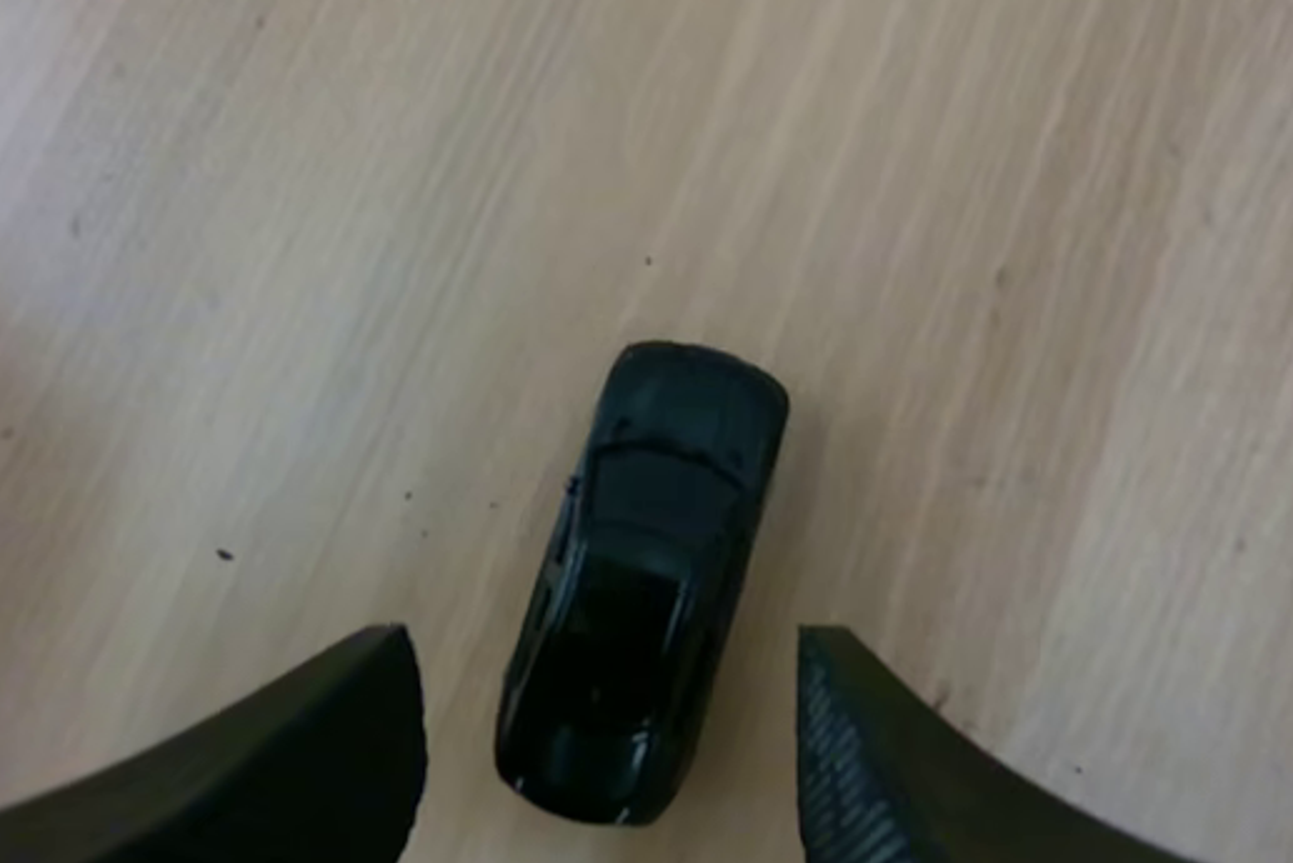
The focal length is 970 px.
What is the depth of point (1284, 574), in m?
0.149
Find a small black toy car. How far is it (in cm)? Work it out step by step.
Position in the image: (646, 579)
Edge pixels: (569, 819), (705, 348)
Apparent size = √((705 - 569)² + (819 - 348)²) = 490 px
Real size ≈ 6.8 cm
Depth = focal length · real size / apparent size = 970 · 6.8 / 490 = 13.5 cm
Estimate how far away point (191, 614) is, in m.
0.152
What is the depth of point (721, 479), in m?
0.135
